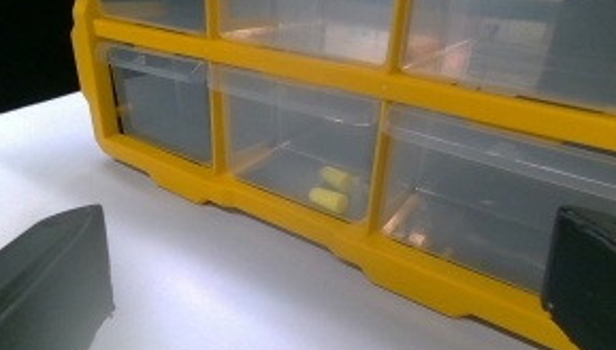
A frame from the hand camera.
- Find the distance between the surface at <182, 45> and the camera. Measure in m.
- About 0.297 metres
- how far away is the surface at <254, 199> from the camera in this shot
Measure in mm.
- About 308 millimetres
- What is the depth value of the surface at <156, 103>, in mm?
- About 346 millimetres
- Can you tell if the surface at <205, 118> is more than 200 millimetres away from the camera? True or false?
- True
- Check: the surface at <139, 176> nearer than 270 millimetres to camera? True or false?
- False
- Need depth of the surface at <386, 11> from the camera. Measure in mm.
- About 226 millimetres
